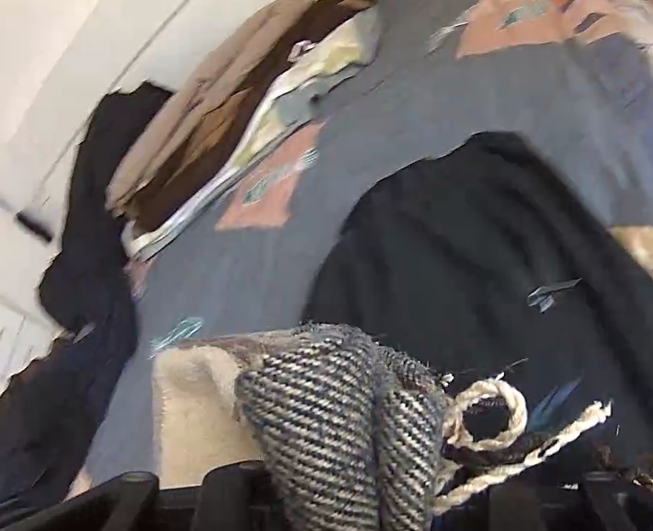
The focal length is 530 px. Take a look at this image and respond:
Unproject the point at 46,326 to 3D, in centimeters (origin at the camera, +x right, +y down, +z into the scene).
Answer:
(-153.7, 30.2, 262.9)

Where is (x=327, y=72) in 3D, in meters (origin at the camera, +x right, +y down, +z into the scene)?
(-0.003, -0.367, 0.973)

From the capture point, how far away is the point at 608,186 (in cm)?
43.5

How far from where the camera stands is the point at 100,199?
47.90 inches

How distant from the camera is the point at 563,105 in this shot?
0.531 metres

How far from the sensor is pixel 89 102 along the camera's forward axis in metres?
1.457

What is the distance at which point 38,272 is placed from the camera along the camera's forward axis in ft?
7.615

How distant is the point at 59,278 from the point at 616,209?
144.3 centimetres

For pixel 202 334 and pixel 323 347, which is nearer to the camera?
pixel 323 347

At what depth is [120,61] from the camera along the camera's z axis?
4.417 ft

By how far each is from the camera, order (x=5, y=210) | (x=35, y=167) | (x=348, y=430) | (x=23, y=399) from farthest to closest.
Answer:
(x=5, y=210) → (x=35, y=167) → (x=23, y=399) → (x=348, y=430)

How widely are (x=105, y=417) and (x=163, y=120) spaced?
63.4cm

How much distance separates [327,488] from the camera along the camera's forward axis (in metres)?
0.085

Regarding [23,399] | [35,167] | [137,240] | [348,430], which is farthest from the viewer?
[35,167]

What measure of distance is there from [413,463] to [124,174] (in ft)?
3.892

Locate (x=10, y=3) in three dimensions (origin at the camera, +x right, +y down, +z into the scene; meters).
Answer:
(-0.946, -0.794, 1.247)

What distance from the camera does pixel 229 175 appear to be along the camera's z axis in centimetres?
107.4

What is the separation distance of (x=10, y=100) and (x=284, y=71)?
113.2cm

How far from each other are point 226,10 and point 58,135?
2.430 ft

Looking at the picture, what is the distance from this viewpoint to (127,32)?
4.191 ft

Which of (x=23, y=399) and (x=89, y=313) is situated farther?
(x=89, y=313)

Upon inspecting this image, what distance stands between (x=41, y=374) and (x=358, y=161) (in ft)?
2.818

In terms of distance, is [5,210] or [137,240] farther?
[5,210]
